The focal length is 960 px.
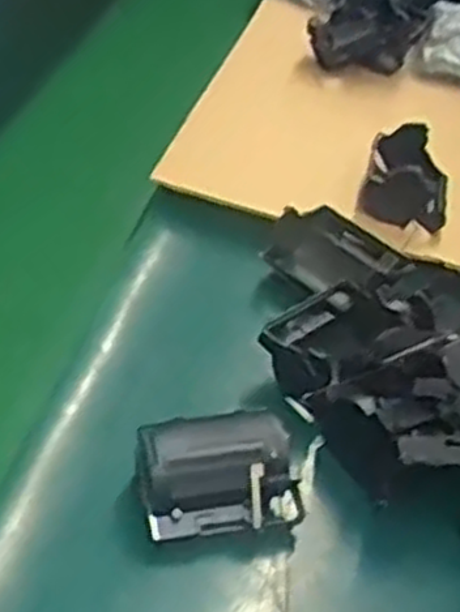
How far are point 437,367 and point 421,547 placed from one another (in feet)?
0.283

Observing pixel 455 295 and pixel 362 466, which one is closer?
pixel 362 466

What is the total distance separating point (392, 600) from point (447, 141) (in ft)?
1.759

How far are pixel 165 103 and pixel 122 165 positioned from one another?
0.063m

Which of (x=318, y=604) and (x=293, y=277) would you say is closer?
(x=318, y=604)

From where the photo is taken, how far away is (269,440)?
0.418 m

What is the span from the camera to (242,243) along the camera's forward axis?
564mm

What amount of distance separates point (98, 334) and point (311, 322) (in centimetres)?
11.4

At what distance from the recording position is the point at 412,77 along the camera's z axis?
79.3 cm

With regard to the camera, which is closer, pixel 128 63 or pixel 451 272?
pixel 451 272

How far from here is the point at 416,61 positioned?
0.790m

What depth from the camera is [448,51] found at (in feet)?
2.575

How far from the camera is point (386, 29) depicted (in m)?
0.765

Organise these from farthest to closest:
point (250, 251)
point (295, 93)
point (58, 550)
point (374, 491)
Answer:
point (295, 93), point (250, 251), point (374, 491), point (58, 550)

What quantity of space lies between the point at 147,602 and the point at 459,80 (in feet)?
1.773

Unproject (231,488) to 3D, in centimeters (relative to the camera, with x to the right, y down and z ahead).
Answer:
(0.1, 7.9, 41.1)

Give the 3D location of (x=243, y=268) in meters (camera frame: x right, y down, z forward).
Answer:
(0.008, -0.021, 0.555)

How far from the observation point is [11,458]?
1.458 feet

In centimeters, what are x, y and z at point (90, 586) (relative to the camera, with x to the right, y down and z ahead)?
(-5.9, 12.0, 39.8)

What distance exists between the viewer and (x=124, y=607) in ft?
1.303

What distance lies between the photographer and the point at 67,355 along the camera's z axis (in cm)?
49.3

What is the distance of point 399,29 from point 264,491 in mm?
470

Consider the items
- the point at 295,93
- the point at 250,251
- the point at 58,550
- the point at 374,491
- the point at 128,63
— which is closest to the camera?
the point at 58,550
